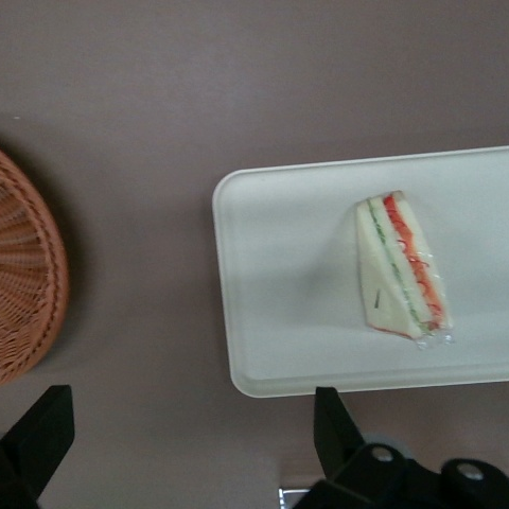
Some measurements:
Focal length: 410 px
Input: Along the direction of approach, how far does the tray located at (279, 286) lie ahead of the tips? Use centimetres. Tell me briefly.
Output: Still 28.8 cm.
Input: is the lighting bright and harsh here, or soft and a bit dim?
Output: soft and a bit dim
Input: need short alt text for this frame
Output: Wrapped sandwich on a white tray beside a wicker basket
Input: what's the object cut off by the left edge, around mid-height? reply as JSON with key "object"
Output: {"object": "round woven basket"}
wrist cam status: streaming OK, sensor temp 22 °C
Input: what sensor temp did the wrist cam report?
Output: 22 °C
